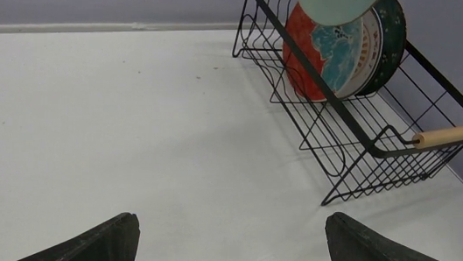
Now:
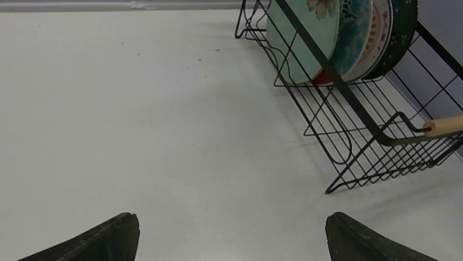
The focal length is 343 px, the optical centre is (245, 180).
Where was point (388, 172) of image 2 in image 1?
[381, 184]
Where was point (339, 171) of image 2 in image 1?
[333, 183]
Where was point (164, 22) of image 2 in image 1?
[164, 42]
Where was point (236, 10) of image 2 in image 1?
[234, 31]
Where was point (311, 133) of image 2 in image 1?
[306, 147]
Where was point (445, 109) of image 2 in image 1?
[436, 124]
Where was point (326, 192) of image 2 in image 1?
[322, 204]
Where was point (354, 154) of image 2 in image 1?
[347, 166]
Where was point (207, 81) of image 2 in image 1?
[206, 98]
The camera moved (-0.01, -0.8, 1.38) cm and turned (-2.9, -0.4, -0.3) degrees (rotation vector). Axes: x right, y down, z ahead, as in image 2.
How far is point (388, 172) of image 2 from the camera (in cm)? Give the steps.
Same point in image 1: (381, 184)
Lens distortion: small
Without the rotation = (381, 184) rotated by (2.9, 0.4, 0.3) degrees = (384, 167)
Shift in y = 167 − 172 = -5 px, too small to triangulate
Depth by eye ≈ 58.9 cm
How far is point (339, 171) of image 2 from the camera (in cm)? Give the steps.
Same point in image 1: (333, 183)
Lens distortion: small
Without the rotation = (333, 183) rotated by (2.9, 0.4, 0.3) degrees = (336, 166)
Shift in y = 166 − 171 = -5 px, too small to triangulate
Depth by eye ≈ 57.5 cm
